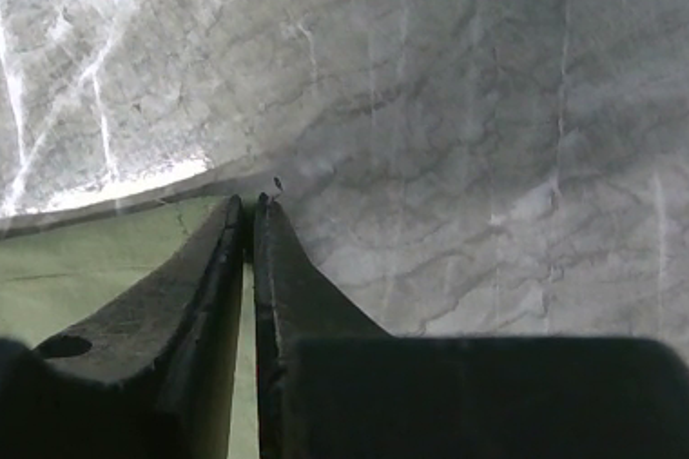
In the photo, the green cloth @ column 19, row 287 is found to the left of the gripper.
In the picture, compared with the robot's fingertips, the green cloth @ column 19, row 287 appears lower.
